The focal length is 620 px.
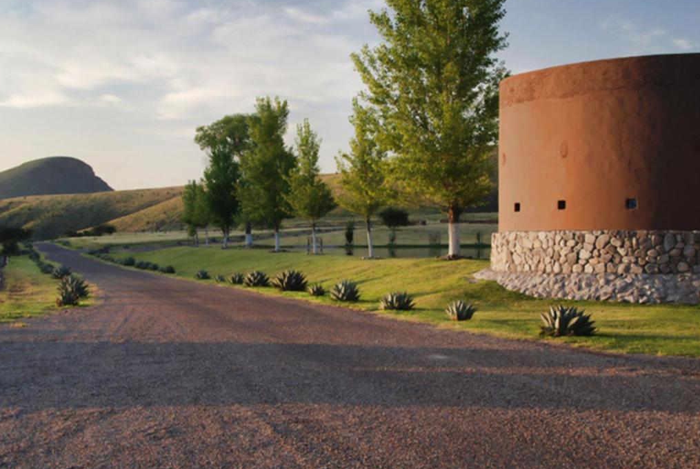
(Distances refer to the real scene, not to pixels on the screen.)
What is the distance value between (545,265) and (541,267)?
0.21 m

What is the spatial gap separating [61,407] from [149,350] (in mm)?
4105

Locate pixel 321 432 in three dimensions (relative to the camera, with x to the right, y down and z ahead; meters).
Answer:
(-0.29, 2.00, 6.30)

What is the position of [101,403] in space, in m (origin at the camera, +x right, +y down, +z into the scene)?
(-3.03, 2.07, 7.54)

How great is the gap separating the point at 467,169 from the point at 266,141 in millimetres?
28062

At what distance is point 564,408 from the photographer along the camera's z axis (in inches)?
284

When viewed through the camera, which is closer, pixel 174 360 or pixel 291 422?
pixel 291 422

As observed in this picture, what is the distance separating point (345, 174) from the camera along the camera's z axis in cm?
4034

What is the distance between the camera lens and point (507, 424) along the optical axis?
6.58 m

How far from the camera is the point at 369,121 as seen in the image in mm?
30910

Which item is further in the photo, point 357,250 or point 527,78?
point 357,250

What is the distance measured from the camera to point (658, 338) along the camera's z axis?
12570 mm

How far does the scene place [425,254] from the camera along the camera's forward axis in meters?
57.8

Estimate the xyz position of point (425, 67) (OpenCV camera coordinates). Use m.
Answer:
(3.53, -7.84, 29.43)

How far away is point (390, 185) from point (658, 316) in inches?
765

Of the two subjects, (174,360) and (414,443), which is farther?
(174,360)

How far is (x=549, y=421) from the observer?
21.9ft

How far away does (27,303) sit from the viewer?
22.9m

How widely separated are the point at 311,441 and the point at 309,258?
115 ft

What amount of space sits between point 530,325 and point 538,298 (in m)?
6.23

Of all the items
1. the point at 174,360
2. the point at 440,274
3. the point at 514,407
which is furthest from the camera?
the point at 440,274

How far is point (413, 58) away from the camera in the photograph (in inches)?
1146

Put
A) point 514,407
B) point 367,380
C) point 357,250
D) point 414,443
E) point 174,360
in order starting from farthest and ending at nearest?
1. point 357,250
2. point 174,360
3. point 367,380
4. point 514,407
5. point 414,443
